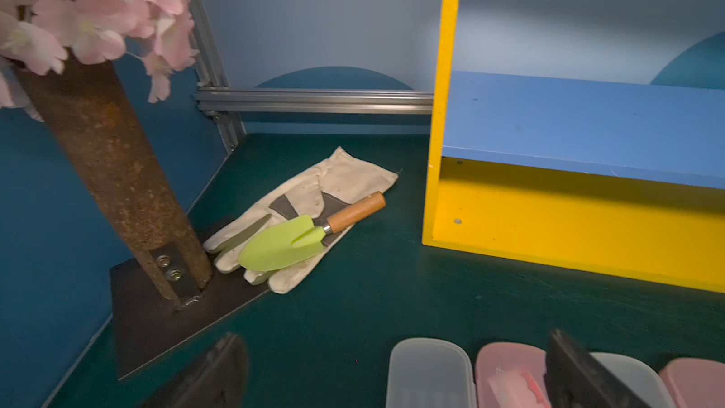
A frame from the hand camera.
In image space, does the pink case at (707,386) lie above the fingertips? No.
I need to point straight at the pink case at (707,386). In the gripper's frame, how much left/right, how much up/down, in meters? right by 0.272, down by 0.190
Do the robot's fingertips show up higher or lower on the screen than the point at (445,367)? Higher.
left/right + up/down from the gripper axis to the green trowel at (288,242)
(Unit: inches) left by 5.2, down by 6.3
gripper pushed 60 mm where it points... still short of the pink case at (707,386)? Yes.
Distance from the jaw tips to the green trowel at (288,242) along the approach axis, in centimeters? 23.3
